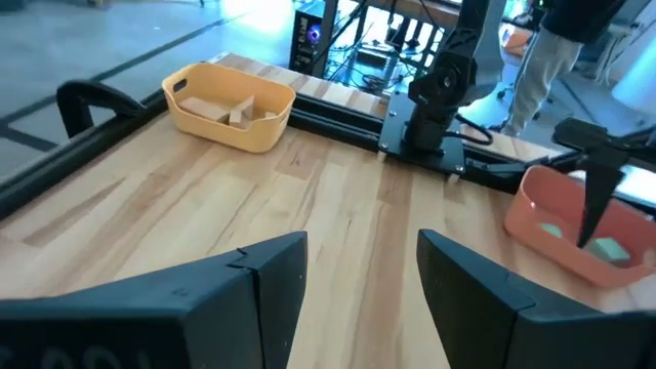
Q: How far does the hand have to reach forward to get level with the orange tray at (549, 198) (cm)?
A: 31.0 cm
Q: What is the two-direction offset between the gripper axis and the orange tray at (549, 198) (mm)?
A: Right 278 mm, down 106 mm
